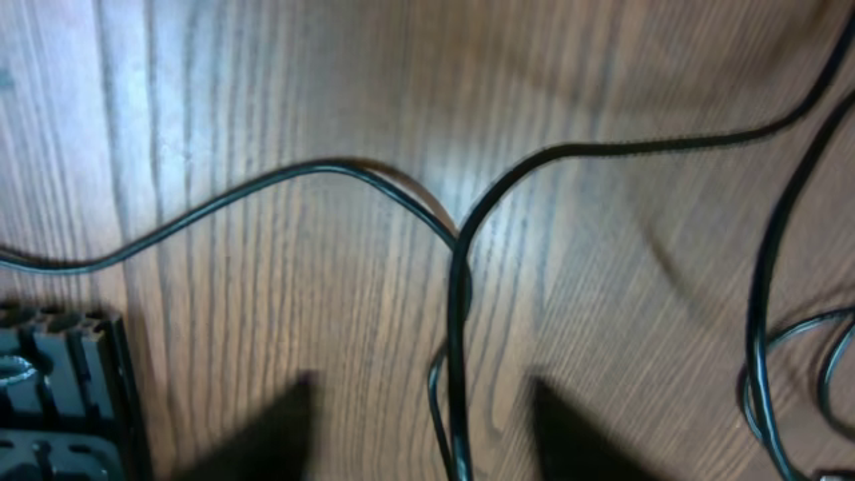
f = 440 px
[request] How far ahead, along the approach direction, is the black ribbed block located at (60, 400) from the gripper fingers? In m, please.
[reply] Roughly 0.081 metres ahead of the tips.
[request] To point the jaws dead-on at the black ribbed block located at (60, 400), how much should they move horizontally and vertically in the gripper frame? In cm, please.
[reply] You'd move 17.7 centimetres to the left and 8.8 centimetres down.
